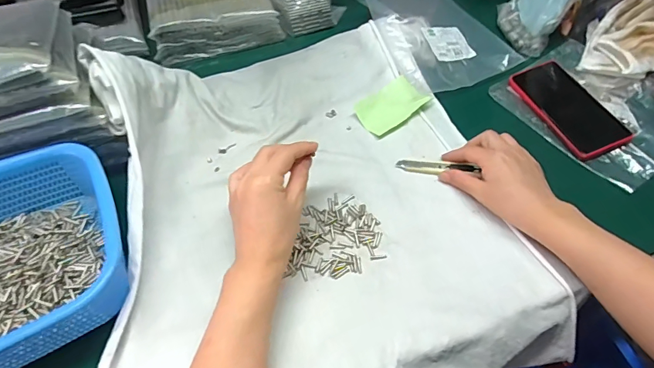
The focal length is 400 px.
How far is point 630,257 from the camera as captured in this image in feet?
1.103

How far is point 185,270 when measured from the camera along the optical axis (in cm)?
42.5

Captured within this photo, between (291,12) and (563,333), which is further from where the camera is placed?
(291,12)

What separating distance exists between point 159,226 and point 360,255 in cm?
22.0

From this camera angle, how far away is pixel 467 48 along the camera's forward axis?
0.595 m

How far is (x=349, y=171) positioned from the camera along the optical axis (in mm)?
488

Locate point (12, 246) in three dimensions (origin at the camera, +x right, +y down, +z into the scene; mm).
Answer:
(-310, 62, 423)

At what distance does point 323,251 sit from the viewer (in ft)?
1.391

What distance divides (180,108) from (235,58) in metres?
0.163

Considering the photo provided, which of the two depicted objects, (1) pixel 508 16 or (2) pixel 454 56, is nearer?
(2) pixel 454 56

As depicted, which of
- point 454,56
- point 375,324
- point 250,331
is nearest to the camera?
point 250,331

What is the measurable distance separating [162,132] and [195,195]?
8.9 centimetres

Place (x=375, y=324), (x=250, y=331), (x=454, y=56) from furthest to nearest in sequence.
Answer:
(x=454, y=56) > (x=375, y=324) > (x=250, y=331)

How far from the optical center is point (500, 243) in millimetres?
409

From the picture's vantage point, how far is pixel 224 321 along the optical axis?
0.325 metres

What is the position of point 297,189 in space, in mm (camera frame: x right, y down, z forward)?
(-27, 6, 379)

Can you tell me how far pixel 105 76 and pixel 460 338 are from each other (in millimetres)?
431

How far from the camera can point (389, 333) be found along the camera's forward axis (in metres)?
0.363

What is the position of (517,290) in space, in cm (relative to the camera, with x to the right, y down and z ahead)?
(18.6, 10.4, 37.8)

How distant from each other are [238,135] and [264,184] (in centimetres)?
20.0

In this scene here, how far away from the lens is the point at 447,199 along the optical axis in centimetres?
44.8

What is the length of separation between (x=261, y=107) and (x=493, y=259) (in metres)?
0.350

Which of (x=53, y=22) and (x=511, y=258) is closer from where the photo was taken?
(x=511, y=258)
